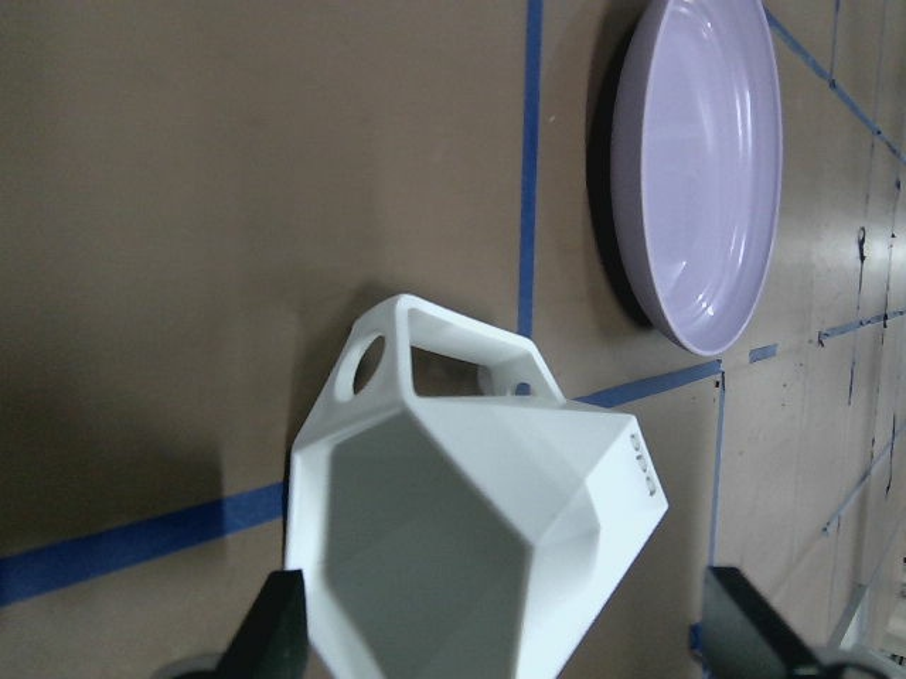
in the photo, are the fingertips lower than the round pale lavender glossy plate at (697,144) Yes.
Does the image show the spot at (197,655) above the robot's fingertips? No.
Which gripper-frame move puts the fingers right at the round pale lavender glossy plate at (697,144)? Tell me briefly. Move 4.8 inches right, 5.7 inches up and 8.6 inches forward.
